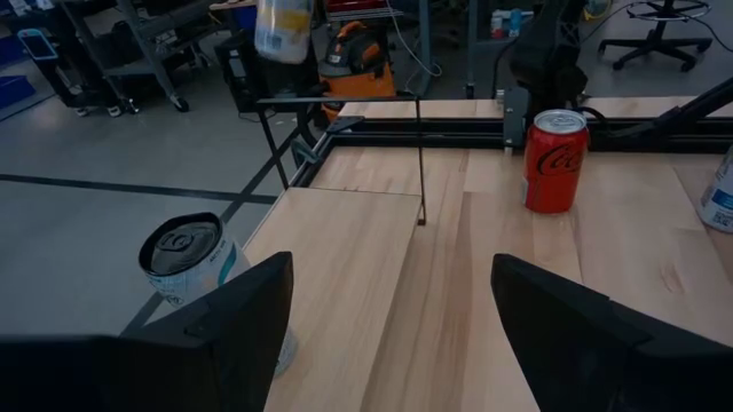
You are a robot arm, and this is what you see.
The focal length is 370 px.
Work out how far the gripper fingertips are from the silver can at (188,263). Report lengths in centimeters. 16.6
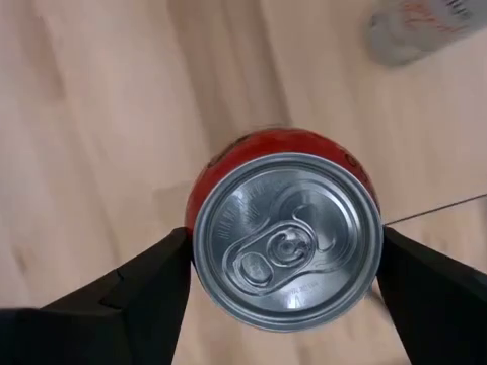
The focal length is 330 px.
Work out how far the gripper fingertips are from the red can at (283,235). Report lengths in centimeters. 1.4
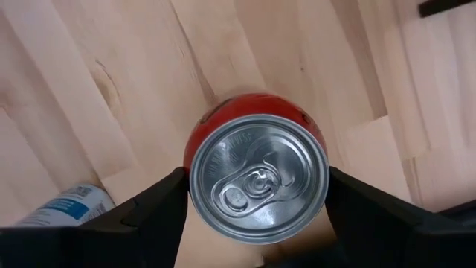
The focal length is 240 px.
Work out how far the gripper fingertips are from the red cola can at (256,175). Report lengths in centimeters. 1.4
